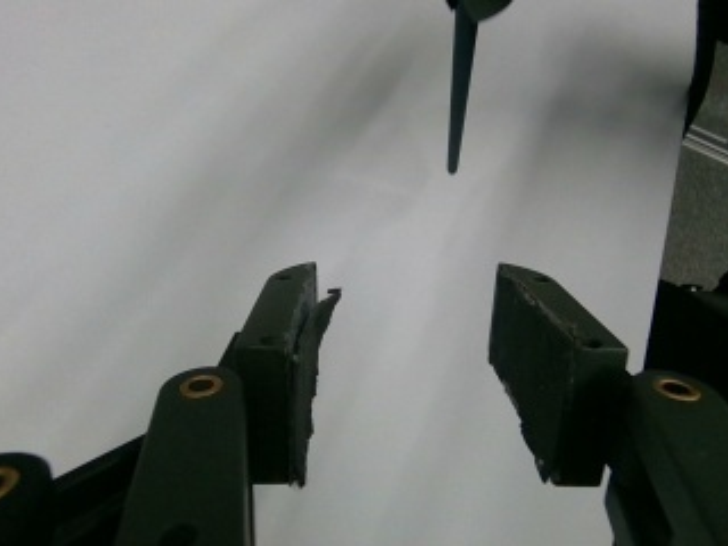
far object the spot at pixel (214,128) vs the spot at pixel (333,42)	the spot at pixel (333,42)
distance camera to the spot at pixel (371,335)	23 cm
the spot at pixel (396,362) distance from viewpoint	22 cm
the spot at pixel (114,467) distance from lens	7 cm
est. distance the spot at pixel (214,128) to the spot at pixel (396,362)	16 cm
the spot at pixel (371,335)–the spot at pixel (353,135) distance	12 cm
